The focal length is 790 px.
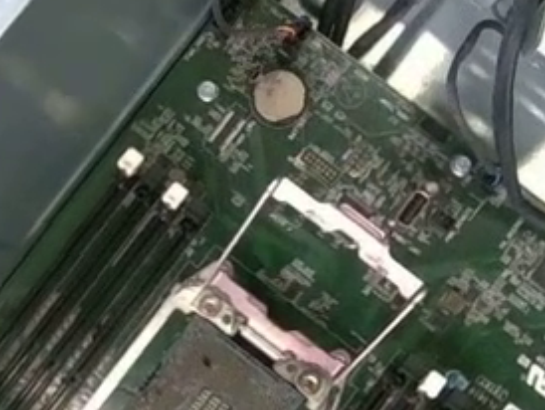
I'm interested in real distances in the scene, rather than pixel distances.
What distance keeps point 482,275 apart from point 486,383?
40 millimetres

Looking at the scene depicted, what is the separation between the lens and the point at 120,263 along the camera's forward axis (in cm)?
29.5

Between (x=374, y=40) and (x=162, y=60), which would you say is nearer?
(x=162, y=60)

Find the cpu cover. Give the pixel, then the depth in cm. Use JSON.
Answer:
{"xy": [321, 265], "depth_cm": 30.0}

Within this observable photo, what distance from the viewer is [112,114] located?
289 mm

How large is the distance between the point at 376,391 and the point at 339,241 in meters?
0.057

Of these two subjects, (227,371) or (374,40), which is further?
(374,40)

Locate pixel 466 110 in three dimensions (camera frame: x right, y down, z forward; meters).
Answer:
(0.077, -0.038, 0.320)

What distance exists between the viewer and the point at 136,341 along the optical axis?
0.968ft

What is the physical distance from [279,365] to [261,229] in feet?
0.168

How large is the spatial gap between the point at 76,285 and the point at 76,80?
9.1 cm

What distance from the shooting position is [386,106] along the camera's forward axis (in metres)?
0.307

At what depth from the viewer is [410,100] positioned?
0.306m

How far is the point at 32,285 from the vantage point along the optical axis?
296 mm

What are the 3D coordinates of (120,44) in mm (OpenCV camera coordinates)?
(-48, -50, 249)

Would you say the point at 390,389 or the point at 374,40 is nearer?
the point at 390,389

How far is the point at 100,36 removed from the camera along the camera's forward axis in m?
0.228

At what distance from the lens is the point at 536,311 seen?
29.9 centimetres
